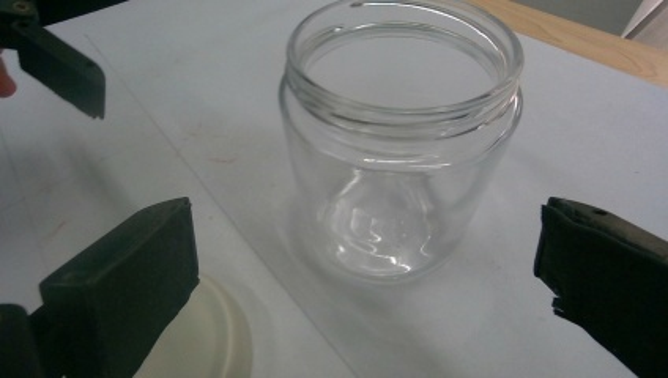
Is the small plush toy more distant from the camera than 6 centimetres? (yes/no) can't see any small plush toy
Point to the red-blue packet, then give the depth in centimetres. can't see any red-blue packet
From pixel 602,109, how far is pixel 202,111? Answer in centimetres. 29.0
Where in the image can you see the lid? 216,337
